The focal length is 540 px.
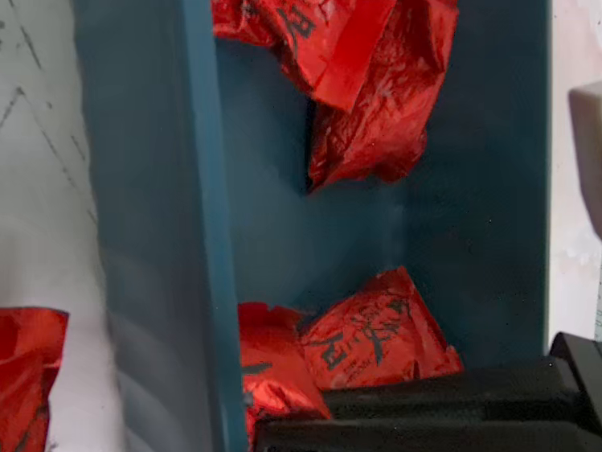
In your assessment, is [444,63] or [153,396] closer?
[153,396]

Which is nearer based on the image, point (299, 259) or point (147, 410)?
point (147, 410)

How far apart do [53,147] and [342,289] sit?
4.86 inches

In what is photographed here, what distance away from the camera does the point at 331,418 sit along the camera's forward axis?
0.150 metres

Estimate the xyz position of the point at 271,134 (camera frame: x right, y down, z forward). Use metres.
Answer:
(-0.011, -0.030, 0.188)

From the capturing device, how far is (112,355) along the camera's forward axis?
149mm

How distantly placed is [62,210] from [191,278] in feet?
0.191

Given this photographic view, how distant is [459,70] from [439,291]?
0.084 metres

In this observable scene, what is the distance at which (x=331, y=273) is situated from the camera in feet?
0.700

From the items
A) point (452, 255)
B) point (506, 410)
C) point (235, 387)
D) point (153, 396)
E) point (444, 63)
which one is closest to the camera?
point (235, 387)

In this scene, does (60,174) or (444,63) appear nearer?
(60,174)

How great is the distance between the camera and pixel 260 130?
18.5 centimetres

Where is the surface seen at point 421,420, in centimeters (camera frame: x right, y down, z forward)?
(3.1, 4.7, 14.3)

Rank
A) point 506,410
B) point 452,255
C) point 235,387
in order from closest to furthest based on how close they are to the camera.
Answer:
point 235,387 < point 506,410 < point 452,255

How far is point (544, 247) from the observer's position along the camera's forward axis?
206mm

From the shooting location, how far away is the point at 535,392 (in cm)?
15.0

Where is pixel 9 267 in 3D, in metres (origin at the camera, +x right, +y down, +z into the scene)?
(-0.071, 0.009, 0.127)

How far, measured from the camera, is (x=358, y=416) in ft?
0.499

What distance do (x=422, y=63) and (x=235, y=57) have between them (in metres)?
0.062

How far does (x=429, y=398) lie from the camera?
0.156 metres

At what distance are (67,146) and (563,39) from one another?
1.286 ft

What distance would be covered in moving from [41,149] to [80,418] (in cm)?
6.8

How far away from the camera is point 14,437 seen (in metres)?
0.101
